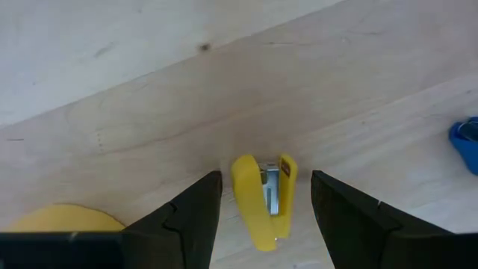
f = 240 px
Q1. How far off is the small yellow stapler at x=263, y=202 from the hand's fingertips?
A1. 0.015 metres

